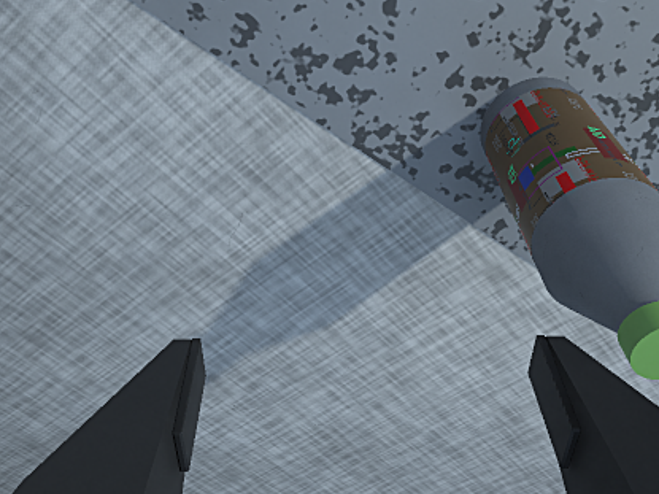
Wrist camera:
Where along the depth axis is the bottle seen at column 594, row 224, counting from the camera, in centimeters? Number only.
28.7
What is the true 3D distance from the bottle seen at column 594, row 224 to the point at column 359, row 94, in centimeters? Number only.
16.3
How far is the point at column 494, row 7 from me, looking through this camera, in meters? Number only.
0.366
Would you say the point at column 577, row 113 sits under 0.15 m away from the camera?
no
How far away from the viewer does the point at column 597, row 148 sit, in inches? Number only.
12.7
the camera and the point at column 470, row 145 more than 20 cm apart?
yes
